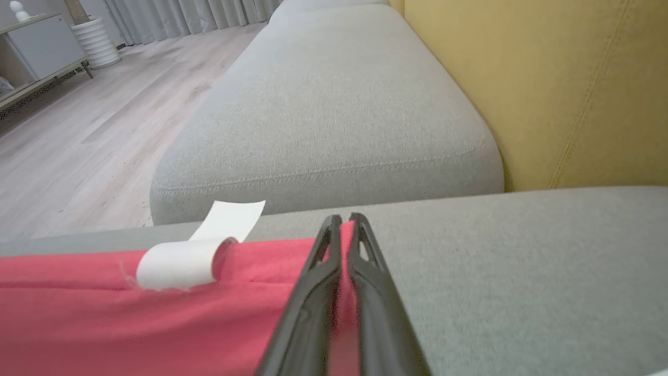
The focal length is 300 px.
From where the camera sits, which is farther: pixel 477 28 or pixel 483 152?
pixel 477 28

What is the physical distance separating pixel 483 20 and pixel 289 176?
16.17 inches

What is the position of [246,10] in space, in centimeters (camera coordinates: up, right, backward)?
(178.0, -87.3, -307.2)

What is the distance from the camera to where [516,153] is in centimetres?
42.2

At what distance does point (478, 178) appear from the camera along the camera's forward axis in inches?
16.25

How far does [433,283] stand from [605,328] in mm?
104

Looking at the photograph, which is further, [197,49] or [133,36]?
[133,36]

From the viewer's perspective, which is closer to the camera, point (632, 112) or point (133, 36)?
point (632, 112)

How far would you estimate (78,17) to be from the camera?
8.068 ft

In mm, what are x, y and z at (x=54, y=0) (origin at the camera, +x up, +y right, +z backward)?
(1507, -2242, -2381)

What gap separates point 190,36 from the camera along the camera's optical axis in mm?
3110

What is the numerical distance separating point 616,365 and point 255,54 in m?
0.894

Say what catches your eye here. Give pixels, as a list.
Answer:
- curled white label (180,263)

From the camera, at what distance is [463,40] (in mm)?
590

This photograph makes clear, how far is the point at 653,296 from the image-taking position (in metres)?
0.181

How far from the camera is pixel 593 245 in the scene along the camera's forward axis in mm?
224

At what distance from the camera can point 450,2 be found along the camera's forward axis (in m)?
0.646

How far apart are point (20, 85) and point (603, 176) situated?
296.5 centimetres
